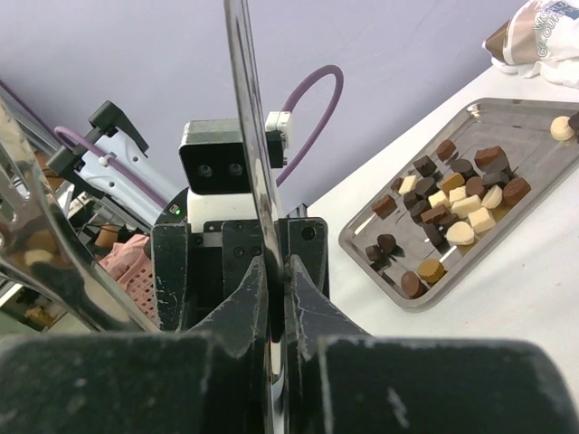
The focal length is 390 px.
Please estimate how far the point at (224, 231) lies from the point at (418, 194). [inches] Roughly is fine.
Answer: About 17 in.
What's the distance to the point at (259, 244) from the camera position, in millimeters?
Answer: About 225 mm.
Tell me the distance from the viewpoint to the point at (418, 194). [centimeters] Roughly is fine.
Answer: About 60 cm.
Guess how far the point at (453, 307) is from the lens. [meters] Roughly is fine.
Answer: About 0.45 m.
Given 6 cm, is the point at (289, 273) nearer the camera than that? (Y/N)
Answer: N.
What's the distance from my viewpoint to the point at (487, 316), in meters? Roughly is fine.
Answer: About 0.41 m.
